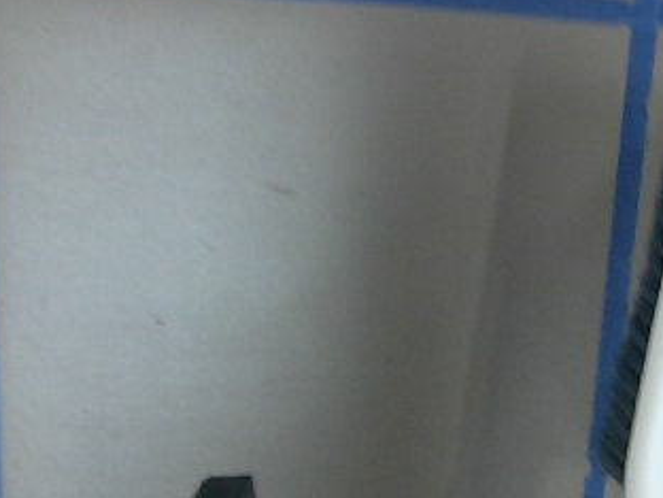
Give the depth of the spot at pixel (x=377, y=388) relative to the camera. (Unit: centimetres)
approx. 38.8 centimetres

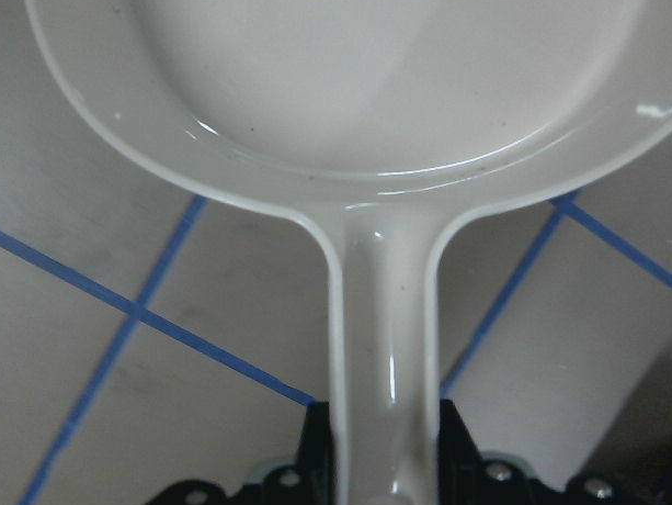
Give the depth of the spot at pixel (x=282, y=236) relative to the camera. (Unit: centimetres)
approx. 37.2 centimetres

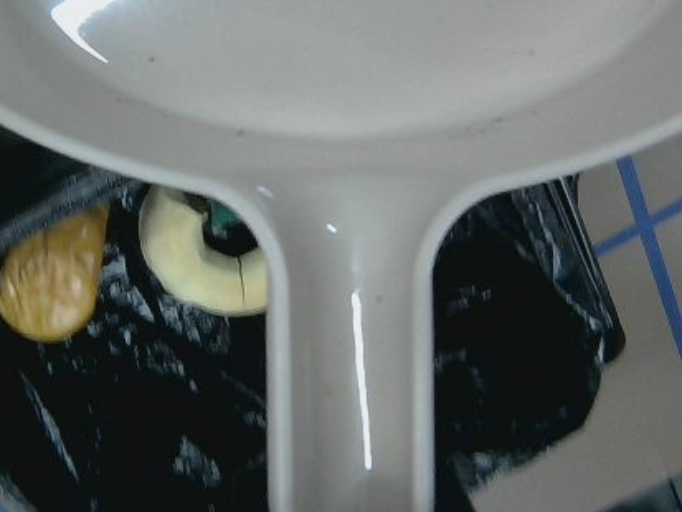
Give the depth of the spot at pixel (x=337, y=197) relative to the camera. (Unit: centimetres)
approx. 15.2 centimetres

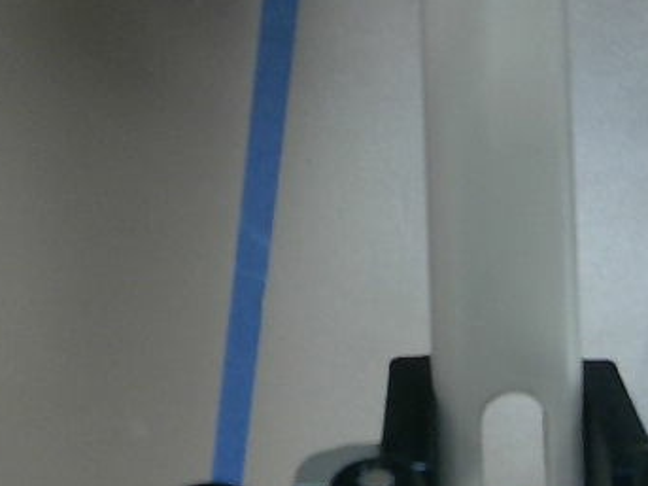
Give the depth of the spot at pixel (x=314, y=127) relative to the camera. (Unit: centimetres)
approx. 24.9 centimetres

